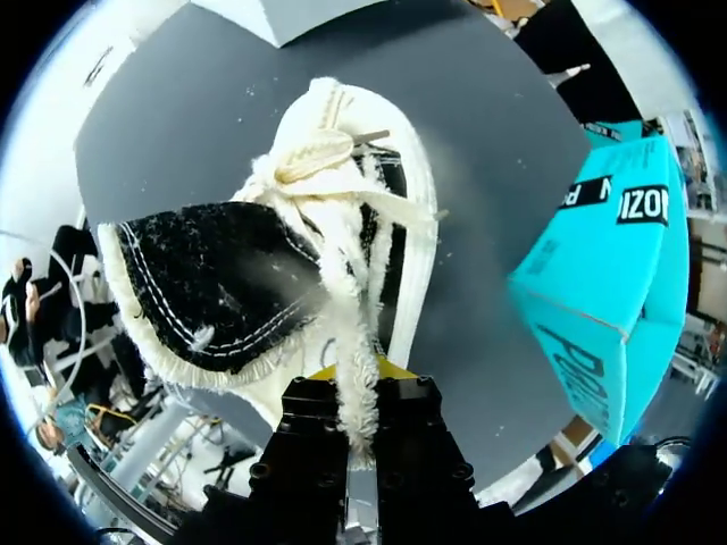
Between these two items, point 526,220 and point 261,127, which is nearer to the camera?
point 261,127

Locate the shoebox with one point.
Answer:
(602,308)

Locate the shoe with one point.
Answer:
(331,261)

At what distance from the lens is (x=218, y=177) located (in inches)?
7.79

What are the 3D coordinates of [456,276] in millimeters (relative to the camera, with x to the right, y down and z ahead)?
(91, 8, 222)

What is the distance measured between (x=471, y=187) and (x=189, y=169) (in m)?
0.298

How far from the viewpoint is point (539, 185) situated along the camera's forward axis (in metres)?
0.211

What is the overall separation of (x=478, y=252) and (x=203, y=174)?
29.4cm

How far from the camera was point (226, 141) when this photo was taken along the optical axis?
0.192 metres

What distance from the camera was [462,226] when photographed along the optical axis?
0.215 meters

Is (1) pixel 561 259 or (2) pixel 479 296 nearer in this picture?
(1) pixel 561 259

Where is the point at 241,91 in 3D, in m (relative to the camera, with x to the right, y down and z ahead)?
(-0.132, -0.193, 0.183)

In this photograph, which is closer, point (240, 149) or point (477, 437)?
point (240, 149)

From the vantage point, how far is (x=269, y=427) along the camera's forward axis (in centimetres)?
24.4

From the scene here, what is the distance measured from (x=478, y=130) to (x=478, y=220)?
10.0 cm

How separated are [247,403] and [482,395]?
0.966 ft

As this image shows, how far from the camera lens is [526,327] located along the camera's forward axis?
9.28 inches

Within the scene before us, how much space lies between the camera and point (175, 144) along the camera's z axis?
18.7 centimetres

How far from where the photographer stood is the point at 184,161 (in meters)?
0.192
